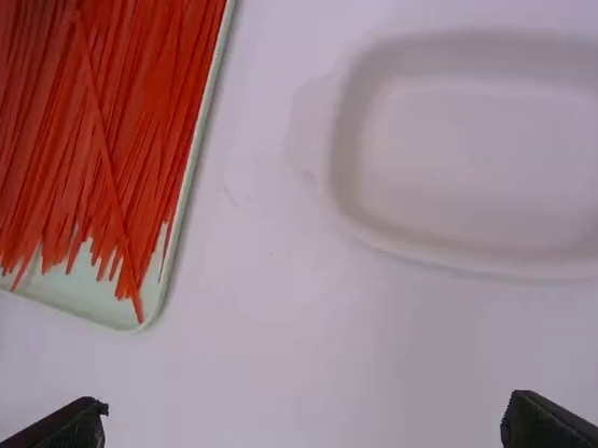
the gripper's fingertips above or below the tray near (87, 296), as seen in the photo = below
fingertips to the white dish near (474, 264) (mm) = 184
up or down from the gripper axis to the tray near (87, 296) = down
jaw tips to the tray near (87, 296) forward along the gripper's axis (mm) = 239
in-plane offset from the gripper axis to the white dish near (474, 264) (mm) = 99 to the right and 35 down
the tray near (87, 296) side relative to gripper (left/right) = left
